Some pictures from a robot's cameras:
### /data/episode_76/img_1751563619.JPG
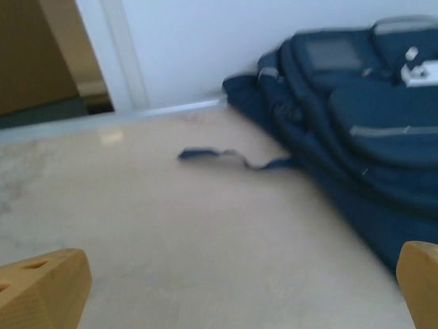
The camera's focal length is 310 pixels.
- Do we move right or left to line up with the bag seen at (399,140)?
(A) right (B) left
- A
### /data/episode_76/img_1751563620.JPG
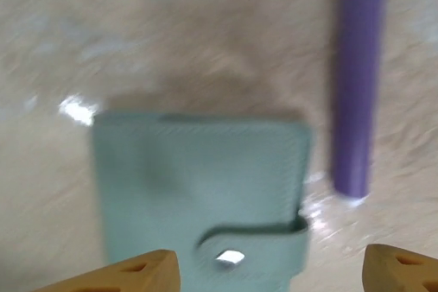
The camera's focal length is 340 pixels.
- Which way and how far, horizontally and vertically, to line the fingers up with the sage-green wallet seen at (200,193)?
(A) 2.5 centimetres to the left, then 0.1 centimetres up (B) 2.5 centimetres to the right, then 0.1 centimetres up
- A
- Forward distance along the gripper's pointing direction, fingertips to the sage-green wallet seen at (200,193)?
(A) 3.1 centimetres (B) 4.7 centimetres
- A
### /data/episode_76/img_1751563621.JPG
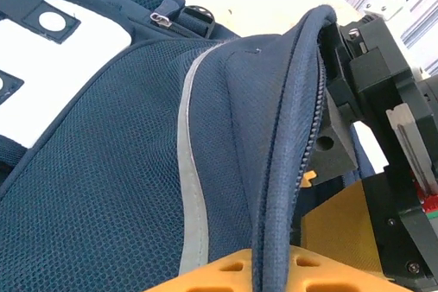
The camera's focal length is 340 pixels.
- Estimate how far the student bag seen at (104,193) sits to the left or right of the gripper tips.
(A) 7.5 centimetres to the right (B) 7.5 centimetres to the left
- B
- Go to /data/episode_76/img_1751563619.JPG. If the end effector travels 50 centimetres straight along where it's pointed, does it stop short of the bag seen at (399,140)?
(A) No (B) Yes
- A
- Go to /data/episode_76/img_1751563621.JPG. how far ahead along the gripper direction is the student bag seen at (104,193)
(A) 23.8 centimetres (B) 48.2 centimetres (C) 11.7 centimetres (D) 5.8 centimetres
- D
